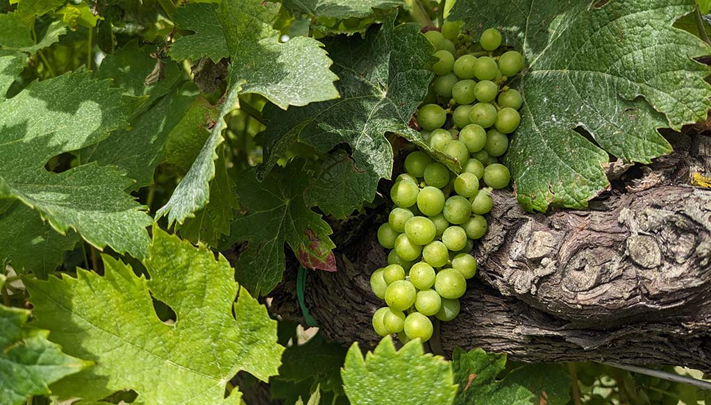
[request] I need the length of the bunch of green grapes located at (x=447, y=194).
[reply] 16.5 centimetres
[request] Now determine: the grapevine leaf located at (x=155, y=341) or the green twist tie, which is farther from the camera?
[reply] The green twist tie
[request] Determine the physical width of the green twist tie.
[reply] 0.4 centimetres
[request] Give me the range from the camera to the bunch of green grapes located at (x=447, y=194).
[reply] 47.9 centimetres
